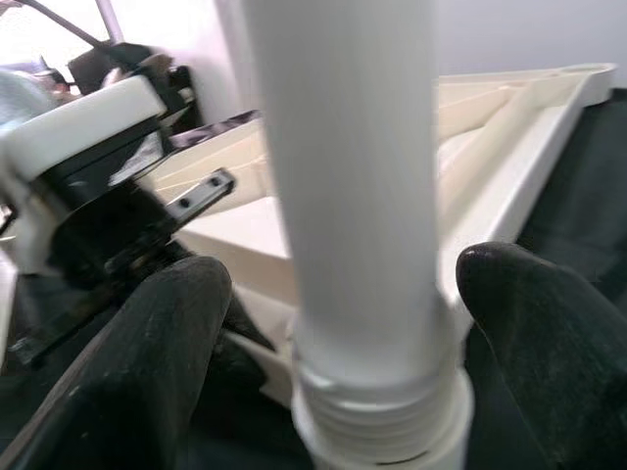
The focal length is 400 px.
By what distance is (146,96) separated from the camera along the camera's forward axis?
0.442 feet

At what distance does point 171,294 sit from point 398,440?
0.192 ft

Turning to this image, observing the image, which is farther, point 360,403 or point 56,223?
point 56,223

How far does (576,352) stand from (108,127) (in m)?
0.134

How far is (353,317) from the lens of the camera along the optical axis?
0.084m

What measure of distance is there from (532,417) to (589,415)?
0.014 metres

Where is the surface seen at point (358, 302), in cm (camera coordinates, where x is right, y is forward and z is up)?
(0.9, 8.3, -1.5)

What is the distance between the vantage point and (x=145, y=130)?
0.133 meters

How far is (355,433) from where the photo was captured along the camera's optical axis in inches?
3.46

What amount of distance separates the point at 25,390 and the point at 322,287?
242 millimetres

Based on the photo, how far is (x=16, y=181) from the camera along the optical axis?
0.419 ft

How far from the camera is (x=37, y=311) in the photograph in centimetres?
28.5

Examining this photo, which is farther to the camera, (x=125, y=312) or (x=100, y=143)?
(x=100, y=143)

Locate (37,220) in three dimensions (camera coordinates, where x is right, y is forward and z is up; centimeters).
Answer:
(-10.2, 14.5, 0.4)

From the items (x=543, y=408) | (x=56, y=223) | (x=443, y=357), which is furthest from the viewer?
(x=56, y=223)

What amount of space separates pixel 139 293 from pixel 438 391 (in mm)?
68

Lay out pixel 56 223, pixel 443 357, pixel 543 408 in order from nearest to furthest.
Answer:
pixel 543 408 → pixel 443 357 → pixel 56 223

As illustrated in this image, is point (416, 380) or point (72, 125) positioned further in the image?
point (72, 125)

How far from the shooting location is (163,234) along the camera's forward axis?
0.546ft

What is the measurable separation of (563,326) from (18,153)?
0.143m

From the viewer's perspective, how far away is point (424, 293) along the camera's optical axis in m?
0.090

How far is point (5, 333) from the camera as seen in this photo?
0.274 m

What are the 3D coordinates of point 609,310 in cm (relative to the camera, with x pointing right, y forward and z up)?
(4.9, 6.5, -1.3)
